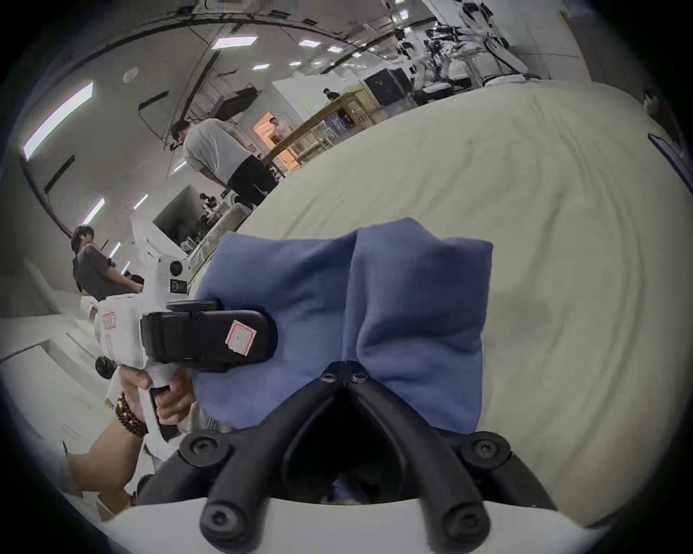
measured depth of point (378, 138) ... 0.548 meters
straight-line distance point (487, 212) to point (378, 138) ... 0.558 meters
depth at point (474, 336) ... 0.084 meters
sensor-to-point (487, 212) distance ... 0.143 meters
point (469, 175) camera distance ... 0.187 meters
distance from point (465, 398) to point (474, 336) ... 0.030 meters
point (345, 144) to point (391, 98) dist ... 7.321 meters
further back: point (345, 144) or point (465, 398) ... Point (345, 144)
